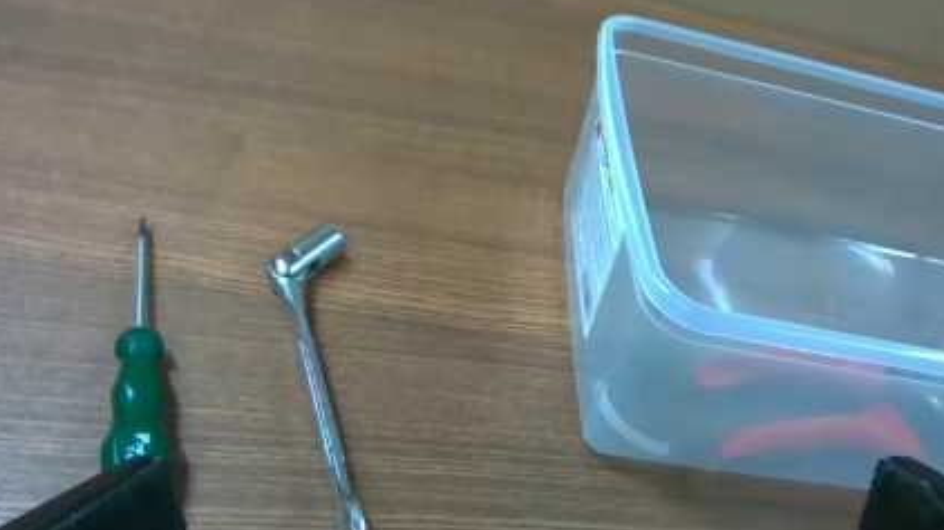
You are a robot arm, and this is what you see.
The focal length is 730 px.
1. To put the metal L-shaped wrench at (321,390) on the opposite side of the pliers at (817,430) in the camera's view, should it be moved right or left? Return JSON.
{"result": "right"}
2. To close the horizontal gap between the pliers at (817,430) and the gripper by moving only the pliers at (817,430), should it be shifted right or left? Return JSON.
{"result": "left"}
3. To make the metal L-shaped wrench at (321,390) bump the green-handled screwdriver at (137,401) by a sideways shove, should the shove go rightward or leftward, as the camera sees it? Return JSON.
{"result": "leftward"}
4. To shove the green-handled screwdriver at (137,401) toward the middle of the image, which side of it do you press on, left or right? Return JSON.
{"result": "left"}
